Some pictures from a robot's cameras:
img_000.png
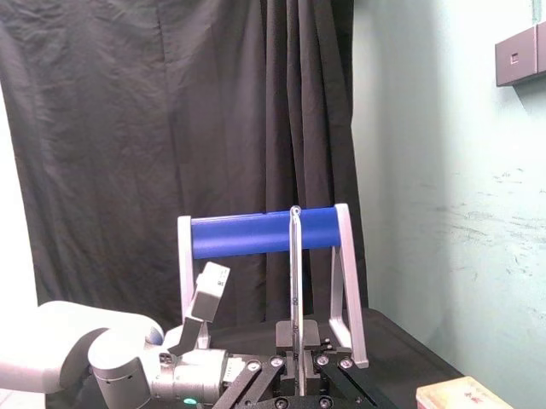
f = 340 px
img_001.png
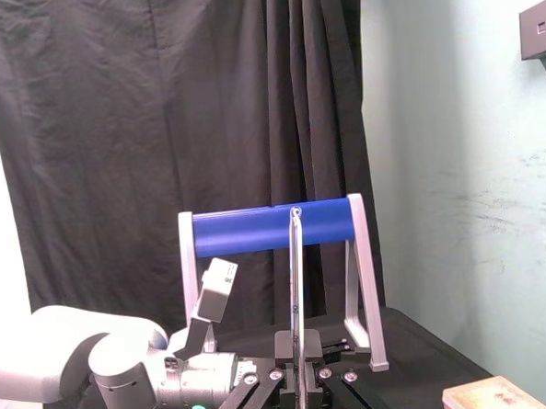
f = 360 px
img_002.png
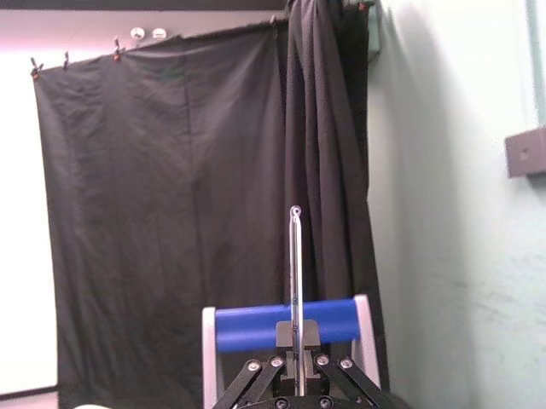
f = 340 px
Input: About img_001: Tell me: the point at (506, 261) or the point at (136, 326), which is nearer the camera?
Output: The point at (136, 326).
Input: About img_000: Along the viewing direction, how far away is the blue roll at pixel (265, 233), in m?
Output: 0.58 meters.
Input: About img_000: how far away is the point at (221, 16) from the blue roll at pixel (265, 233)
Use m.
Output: 0.96 meters.
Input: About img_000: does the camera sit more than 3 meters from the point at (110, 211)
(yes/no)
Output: No.
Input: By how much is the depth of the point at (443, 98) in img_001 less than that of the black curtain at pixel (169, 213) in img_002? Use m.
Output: 0.39 meters.
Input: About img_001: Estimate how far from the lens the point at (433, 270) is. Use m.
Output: 1.10 meters.
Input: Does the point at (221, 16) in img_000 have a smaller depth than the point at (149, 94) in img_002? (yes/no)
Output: Yes.
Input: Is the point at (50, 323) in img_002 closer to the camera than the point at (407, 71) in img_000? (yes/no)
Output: No.
